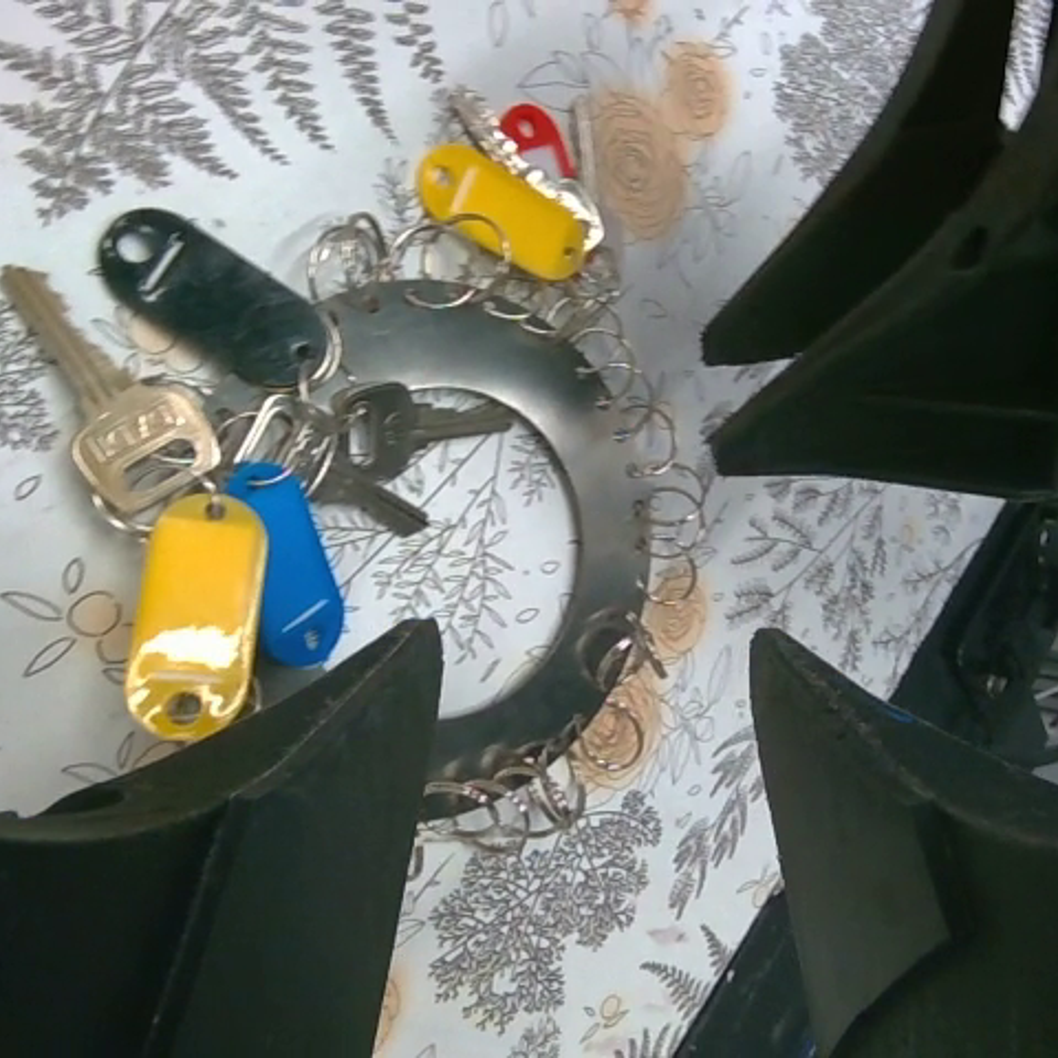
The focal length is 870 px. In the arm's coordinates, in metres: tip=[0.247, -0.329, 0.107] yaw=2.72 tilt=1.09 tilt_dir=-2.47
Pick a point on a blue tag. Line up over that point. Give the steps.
Blue tag: at (300, 605)
Where the gripper would land: (367, 615)
Gap right in the picture ≈ -0.020 m
Gap up in the picture ≈ 0.004 m
Picture right, in the arm's axes = (cos(yaw), sin(yaw)) = (cos(2.72), sin(2.72)) = (-0.912, 0.409)
Picture up, in the arm's axes = (-sin(yaw), cos(yaw)) = (-0.409, -0.912)
Move = gap right × picture right + gap up × picture up = -0.020 × (-0.912, 0.409) + 0.004 × (-0.409, -0.912) = (0.017, -0.012) m
New position = tip + move = (0.247, -0.329) + (0.017, -0.012) = (0.264, -0.341) m
Distance to move = √(0.017² + (-0.012)²) = 0.021 m
Lined up before the move (within 0.02 m)? 0.021 ≥ 0.02, so no
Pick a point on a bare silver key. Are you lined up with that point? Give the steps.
Bare silver key: at (135, 419)
Where the gripper would land: (367, 615)
Gap right in the picture ≈ -0.055 m
Gap up in the picture ≈ 0.042 m
Picture right, in the arm's axes = (cos(yaw), sin(yaw)) = (cos(2.72), sin(2.72)) = (-0.912, 0.409)
Picture up, in the arm's axes = (-sin(yaw), cos(yaw)) = (-0.409, -0.912)
Move = gap right × picture right + gap up × picture up = -0.055 × (-0.912, 0.409) + 0.042 × (-0.409, -0.912) = (0.033, -0.061) m
New position = tip + move = (0.247, -0.329) + (0.033, -0.061) = (0.280, -0.390) m
Distance to move = √(0.033² + (-0.061)²) = 0.069 m
Lined up (within 0.02 m)? 0.069 ≥ 0.02, so no
